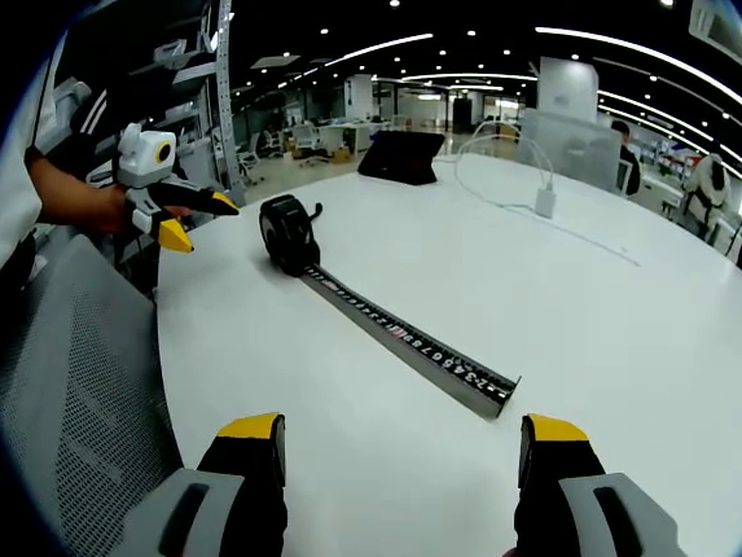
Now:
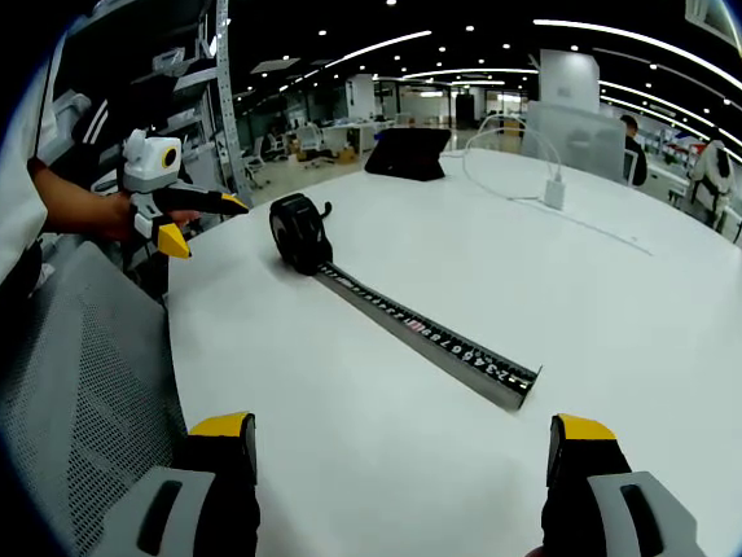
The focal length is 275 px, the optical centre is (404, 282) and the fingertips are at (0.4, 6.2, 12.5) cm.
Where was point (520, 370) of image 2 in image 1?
[499, 380]
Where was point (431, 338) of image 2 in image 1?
[413, 344]
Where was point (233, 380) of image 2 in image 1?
[220, 377]
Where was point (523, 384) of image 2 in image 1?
[502, 393]
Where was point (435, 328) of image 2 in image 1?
[417, 334]
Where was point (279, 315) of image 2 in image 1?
[265, 315]
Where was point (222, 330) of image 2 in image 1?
[210, 328]
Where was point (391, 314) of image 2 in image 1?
[374, 318]
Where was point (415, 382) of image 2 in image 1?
[395, 387]
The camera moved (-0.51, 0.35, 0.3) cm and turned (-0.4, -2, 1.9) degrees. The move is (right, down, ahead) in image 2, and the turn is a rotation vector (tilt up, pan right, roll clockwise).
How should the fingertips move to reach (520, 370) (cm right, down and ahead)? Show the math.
In image 1: (499, 380)
Lens distortion: too large to triangulate
Depth ≈ 16.7 cm
Right of the camera ≈ 7.8 cm
Down from the camera ≈ 6.0 cm
Offset = (right, down, depth) − fingertips = (7.8, 6.0, 16.7) − (0.4, 6.2, 12.5) = (7.4, -0.2, 4.2) cm
Between the fingers? no
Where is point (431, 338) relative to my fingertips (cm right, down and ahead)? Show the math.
In image 1: (413, 344)
Lens distortion: small
Without the rotation = (413, 344) rotated by (0.4, 2, -1.9) degrees = (425, 342)
Shift in x = 425 − 431 = -6 px, too small to triangulate
Depth ≈ 20.3 cm
Right of the camera = (x − centre x) × depth ÷ focal length = (431 − 404) × 20.3 ÷ 275 = 2.0 cm
Down from the camera = (y − centre y) × depth ÷ focal length = (338 − 282) × 20.3 ÷ 275 = 4.1 cm
Offset = (right, down, depth) − fingertips = (2.0, 4.1, 20.3) − (0.4, 6.2, 12.5) = (1.6, -2.1, 7.8) cm
Between the fingers? no
